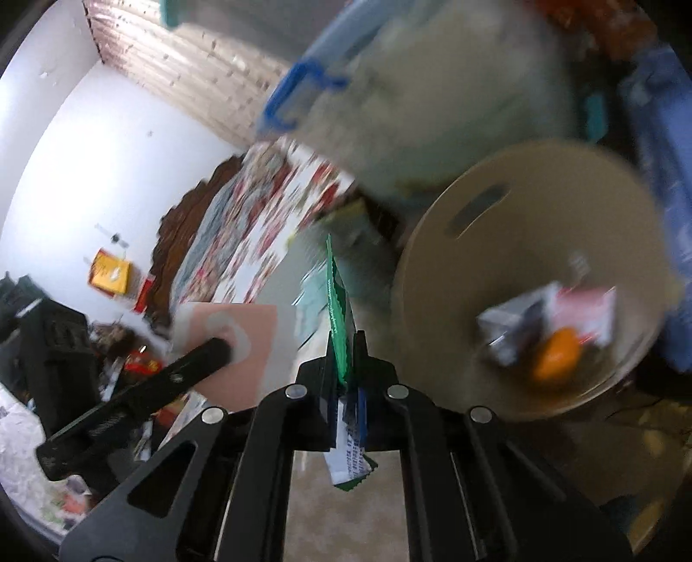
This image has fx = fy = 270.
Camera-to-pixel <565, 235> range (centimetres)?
21 centimetres
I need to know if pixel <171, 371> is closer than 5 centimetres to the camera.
nope
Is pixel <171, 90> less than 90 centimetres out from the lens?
nope
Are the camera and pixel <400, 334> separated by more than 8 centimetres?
yep
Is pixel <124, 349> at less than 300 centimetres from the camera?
yep
